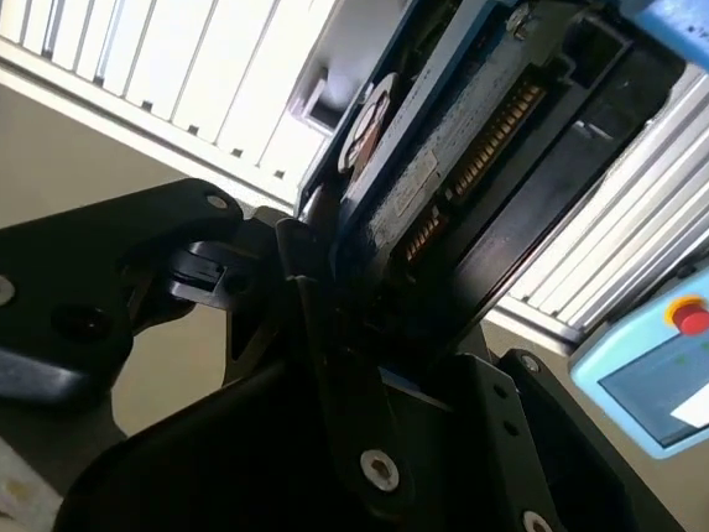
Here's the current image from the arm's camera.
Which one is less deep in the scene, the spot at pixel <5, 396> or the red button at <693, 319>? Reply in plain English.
Measured from the camera, the closer of the spot at pixel <5, 396> and the red button at <693, 319> is the spot at pixel <5, 396>.
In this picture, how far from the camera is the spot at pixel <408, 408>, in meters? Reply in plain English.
Measured from the camera, the spot at pixel <408, 408> is 0.093 meters away.
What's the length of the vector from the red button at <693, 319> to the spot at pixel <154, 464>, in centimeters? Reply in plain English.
Taking depth into account, the red button at <693, 319> and the spot at pixel <154, 464> are 50.7 centimeters apart.
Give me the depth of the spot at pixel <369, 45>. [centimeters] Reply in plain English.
The camera is separated from the spot at pixel <369, 45> by 36.1 centimeters.
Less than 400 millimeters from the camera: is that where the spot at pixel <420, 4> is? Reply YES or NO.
YES
